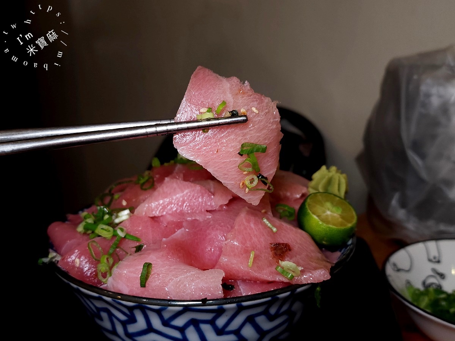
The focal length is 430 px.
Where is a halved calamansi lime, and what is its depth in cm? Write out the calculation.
Location: (327, 218)
Edges: (300, 205), (353, 232)
Size in the image = √((353 − 300)² + (232 − 205)²) = 59 px
Physical size ≈ 3.4 cm
Depth = focal length × physical size / size in the image = 430 × 3.4 / 59 = 24.8 cm
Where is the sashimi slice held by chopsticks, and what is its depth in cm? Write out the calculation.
Location: (232, 137)
Edges: (196, 69), (263, 194)
Size in the image = √((263 − 196)² + (194 − 69)²) = 142 px
Physical size ≈ 7.4 cm
Depth = focal length × physical size / size in the image = 430 × 7.4 / 142 = 22.4 cm
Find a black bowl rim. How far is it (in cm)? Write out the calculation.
Location: (203, 302)
Edges: (64, 280), (342, 266)
Size in the image = √((342 − 64)² + (280 − 266)²) = 278 px
Physical size ≈ 12.9 cm
Depth = focal length × physical size / size in the image = 430 × 12.9 / 278 = 20.0 cm
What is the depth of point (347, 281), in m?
0.284
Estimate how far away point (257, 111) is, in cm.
22.5
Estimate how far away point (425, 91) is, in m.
0.328
